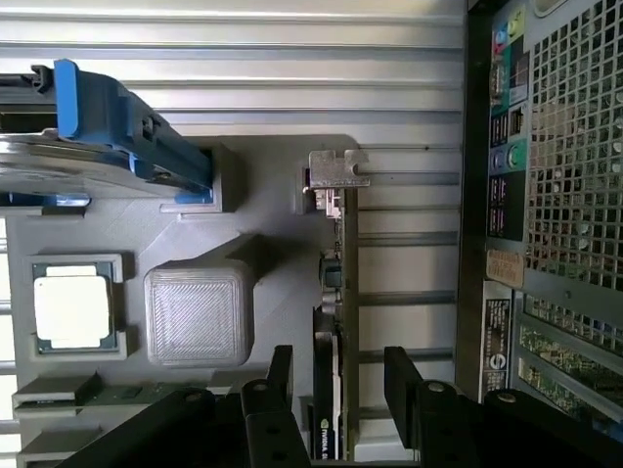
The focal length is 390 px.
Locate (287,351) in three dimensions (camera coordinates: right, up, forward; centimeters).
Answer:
(-0.9, -4.3, 13.9)

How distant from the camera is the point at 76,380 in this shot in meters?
0.234

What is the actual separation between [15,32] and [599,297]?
339mm

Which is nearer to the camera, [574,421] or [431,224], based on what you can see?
[574,421]

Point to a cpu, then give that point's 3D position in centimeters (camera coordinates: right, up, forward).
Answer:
(70,307), at (-14.1, -4.3, 22.5)

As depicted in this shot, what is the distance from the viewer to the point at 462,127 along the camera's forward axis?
24.9 centimetres

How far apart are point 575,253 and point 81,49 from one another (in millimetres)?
291

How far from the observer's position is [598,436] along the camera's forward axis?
0.281 ft

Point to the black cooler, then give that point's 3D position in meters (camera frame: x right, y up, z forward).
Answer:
(324, 411), at (0.006, -0.082, 0.177)

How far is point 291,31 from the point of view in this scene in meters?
0.242

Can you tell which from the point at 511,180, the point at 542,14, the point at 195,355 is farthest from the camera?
the point at 511,180

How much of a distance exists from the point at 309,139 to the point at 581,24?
5.63 inches

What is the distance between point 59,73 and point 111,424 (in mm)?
236

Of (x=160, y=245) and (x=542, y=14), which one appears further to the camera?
(x=160, y=245)

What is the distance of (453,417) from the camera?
9.1 cm

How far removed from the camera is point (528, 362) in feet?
0.730

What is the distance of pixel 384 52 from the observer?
24.5cm

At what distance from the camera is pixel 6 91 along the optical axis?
0.290ft

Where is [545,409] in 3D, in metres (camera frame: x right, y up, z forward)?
(0.060, -0.045, 0.097)

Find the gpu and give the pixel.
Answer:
(348, 257)

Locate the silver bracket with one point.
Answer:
(336, 170)
